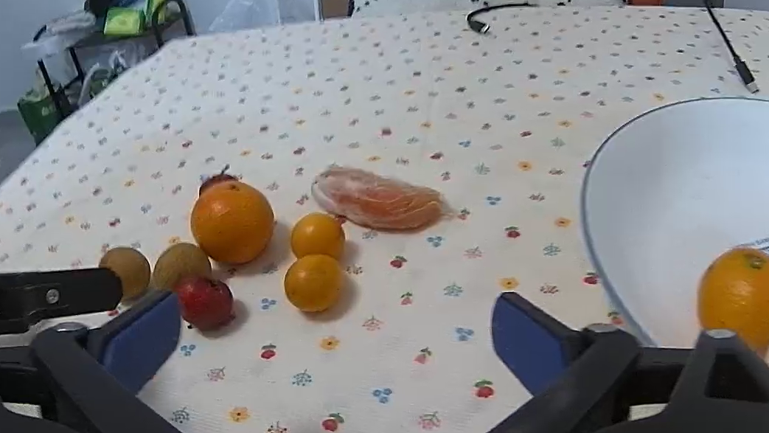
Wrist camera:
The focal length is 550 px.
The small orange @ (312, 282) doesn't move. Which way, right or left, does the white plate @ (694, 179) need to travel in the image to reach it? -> left
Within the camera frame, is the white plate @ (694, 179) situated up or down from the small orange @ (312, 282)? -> up
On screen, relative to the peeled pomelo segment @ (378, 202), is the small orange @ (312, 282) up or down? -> down
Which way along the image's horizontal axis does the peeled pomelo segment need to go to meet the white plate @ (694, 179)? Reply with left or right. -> right
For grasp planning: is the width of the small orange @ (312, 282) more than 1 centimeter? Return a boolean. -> True
